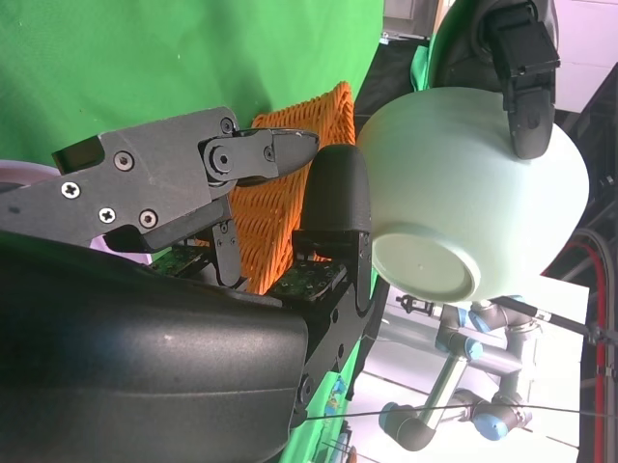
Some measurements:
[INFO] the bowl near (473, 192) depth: 279 millimeters.
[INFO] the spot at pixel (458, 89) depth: 294 millimeters.
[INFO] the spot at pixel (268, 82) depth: 378 millimeters.
